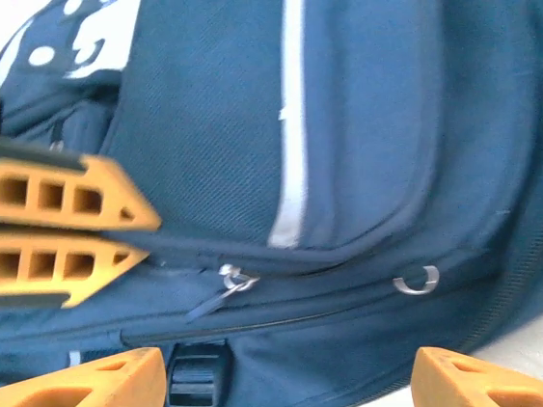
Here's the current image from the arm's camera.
[request] Between the bag at (364, 173) and the image centre, which has the smaller pixel x-coordinate, the object or the centre?
[reply] The centre.
[request] If arms enter from the left and right edges of the photo and the nearer arm always does the grasp, should the left arm take the bag at (364, 173)?
[reply] No.
